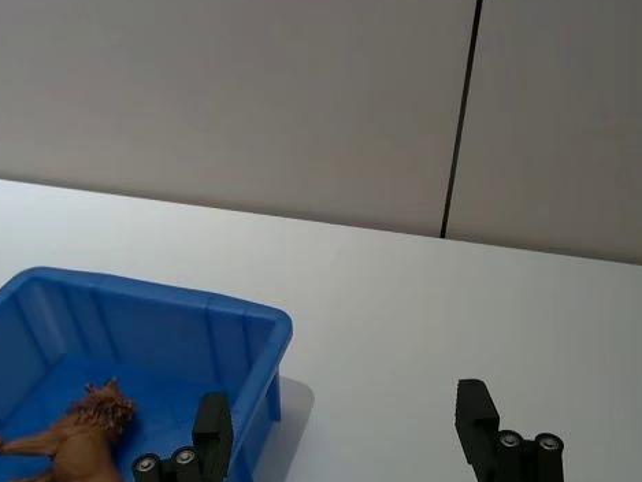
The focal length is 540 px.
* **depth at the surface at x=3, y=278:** 441 millimetres.
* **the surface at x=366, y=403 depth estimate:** 340 millimetres.
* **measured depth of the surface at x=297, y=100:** 456 millimetres.
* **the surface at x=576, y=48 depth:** 383 millimetres.
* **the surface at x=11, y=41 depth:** 486 millimetres.
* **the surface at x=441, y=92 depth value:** 424 millimetres.
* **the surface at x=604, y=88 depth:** 392 millimetres.
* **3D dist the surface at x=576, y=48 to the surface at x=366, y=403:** 287 millimetres.
